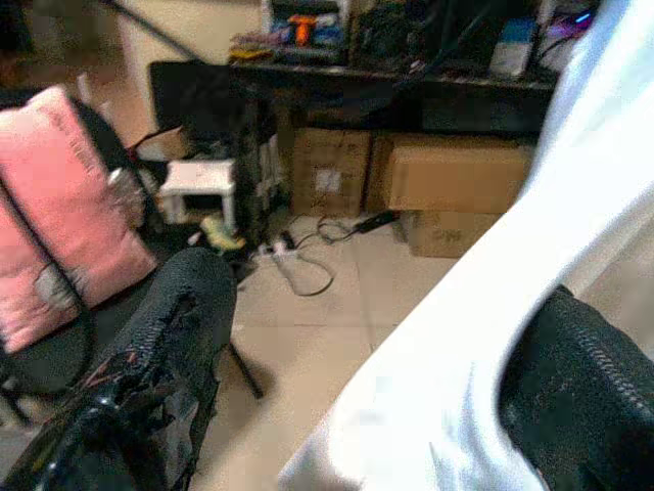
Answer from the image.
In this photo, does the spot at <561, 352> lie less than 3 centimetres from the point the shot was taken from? No
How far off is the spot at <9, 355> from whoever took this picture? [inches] Maybe 27.8 inches.
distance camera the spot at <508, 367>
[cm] The camera is 7.5 centimetres from the spot at <508, 367>.
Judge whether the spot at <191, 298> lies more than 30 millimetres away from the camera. Yes
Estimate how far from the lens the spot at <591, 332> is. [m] Roughly 0.064 metres.
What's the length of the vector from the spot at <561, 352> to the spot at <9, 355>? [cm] The distance is about 88.6 centimetres.
